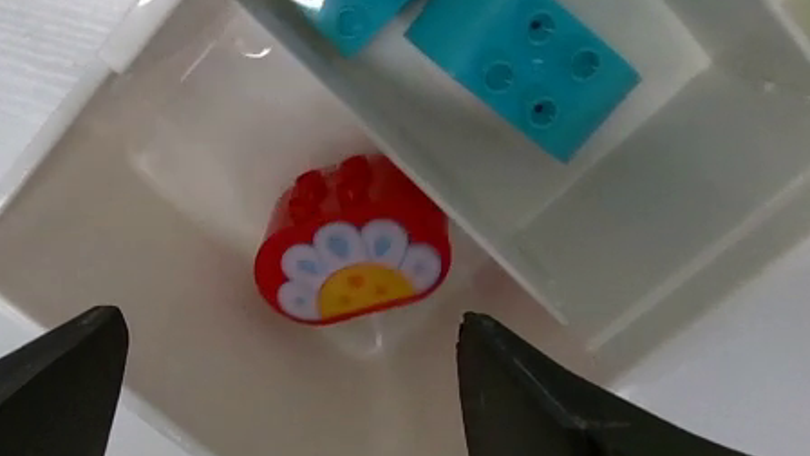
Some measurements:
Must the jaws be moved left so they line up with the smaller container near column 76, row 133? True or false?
True.
